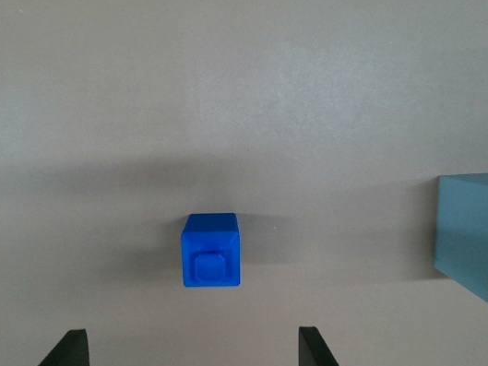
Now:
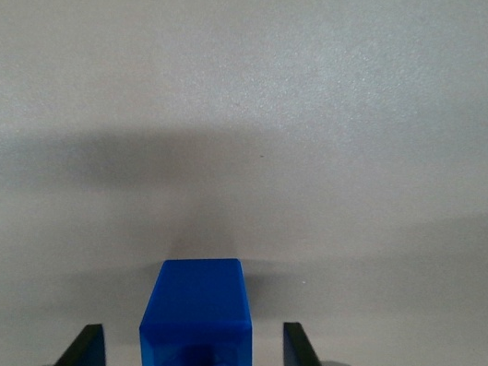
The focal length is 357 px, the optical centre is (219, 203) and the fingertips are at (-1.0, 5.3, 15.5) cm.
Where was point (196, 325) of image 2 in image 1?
[210, 233]
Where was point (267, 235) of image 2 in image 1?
[254, 199]
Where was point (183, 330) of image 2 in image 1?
[203, 235]
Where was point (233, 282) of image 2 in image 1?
[231, 221]
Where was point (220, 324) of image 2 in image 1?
[223, 233]
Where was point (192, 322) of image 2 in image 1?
[208, 232]
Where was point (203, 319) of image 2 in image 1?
[214, 231]
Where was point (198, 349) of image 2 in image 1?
[211, 244]
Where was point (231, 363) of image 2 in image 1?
[228, 256]
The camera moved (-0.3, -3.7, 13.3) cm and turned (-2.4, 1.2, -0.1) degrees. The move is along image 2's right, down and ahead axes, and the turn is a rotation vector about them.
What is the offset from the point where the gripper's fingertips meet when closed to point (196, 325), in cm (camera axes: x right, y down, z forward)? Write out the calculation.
Same point in image 1: (210, 233)
Lens distortion: small
Corrected for the turn = (210, 233) rotated by (2.4, -1.2, 0.1) degrees = (203, 218)
Disparity in y = 218 - 325 = -107 px
Pixels from centre = 218 - 203 = 15 px
Depth = (focal length * move down - pixels from centre * move ahead) / disparity = (357 * (-3.7) - 15 * 13.3) / (-107) = (-1320.9 - 199.5) / (-107) = -1520.4 / (-107) = 14.2 cm
Right of the camera = (x - centre x) * depth / focal length = (196 - 219) * 14.2 / 357 = -0.9 cm
Down from the camera = (y - centre y) * depth / focal length = (325 - 203) * 14.2 / 357 = 4.9 cm
From the fingertips = (right, down, depth) - fingertips = (-0.9, 4.9, 14.2) - (-1.0, 5.3, 15.5) = (0.1, -0.4, -1.3) cm
Between the fingers? yes
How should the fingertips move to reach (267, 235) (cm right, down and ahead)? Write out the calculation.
Same point in image 1: (254, 199)
Lens distortion: small
Corrected for the turn = (254, 199) rotated by (2.4, -1.2, 0.1) degrees = (247, 184)
Disparity in y = 184 - 235 = -51 px
Pixels from centre = 184 - 203 = -19 px
Depth = (focal length * move down - pixels from centre * move ahead) / disparity = (357 * (-3.7) - (-19) * 13.3) / (-51) = (-1320.9 - (-252.7)) / (-51) = -1068.2 / (-51) = 20.9 cm
Right of the camera = (x - centre x) * depth / focal length = (267 - 219) * 20.9 / 357 = 2.8 cm
Down from the camera = (y - centre y) * depth / focal length = (235 - 203) * 20.9 / 357 = 1.9 cm
From the fingertips = (right, down, depth) - fingertips = (2.8, 1.9, 20.9) - (-1.0, 5.3, 15.5) = (3.8, -3.4, 5.4) cm
Between the fingers? no
